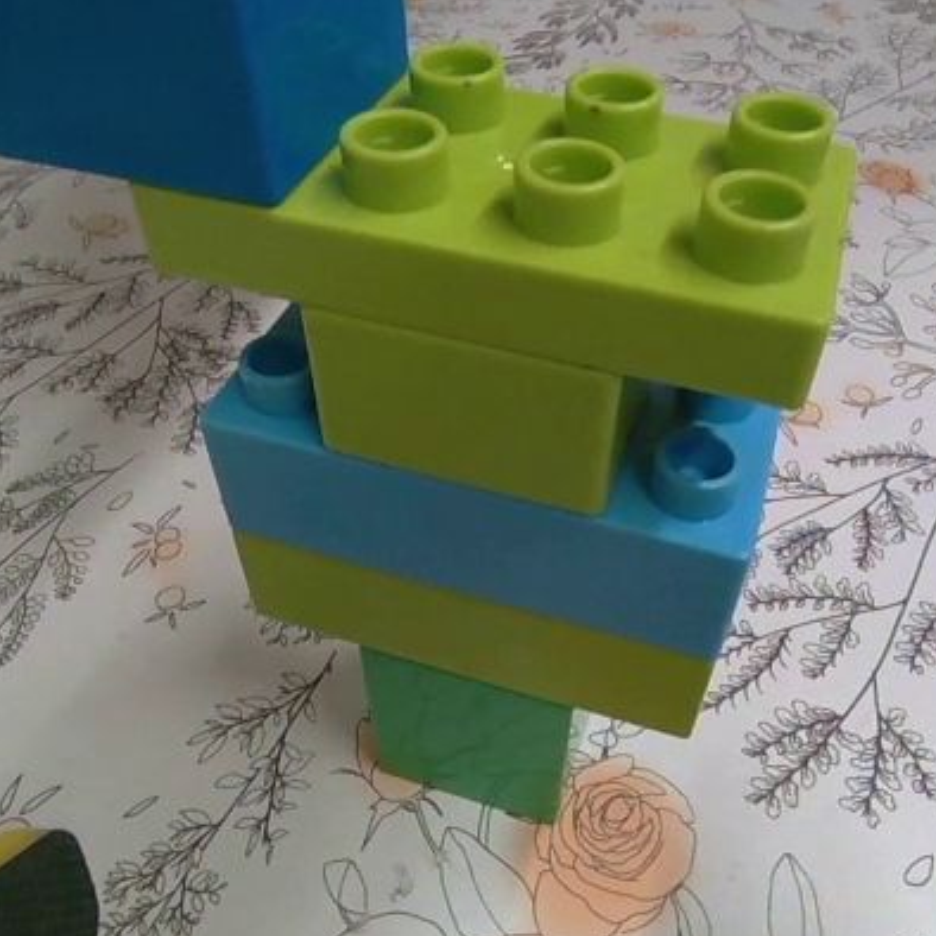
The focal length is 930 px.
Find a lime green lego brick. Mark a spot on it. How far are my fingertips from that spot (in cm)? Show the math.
Where the fingertips would meet: pixel (539, 869), depth ~ 9.4 cm
Lime green lego brick: pixel (547, 659), depth ~ 11.5 cm
Forward = object depth - fingertip depth = 11.5 - 9.4 = 2.1 cm
Right of the fingertips ~ 0.1 cm
Down from the fingertips ~ -1.8 cm
Distance = sqrt(forward**2 + right**2 + down**2) = sqrt(2.1**2 + 0.1**2 + (-1.8)**2) = 2.8 cm
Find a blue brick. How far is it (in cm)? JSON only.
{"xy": [205, 77], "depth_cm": 7.3}
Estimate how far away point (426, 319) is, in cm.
8.3
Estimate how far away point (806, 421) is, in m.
0.222
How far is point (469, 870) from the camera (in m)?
0.149
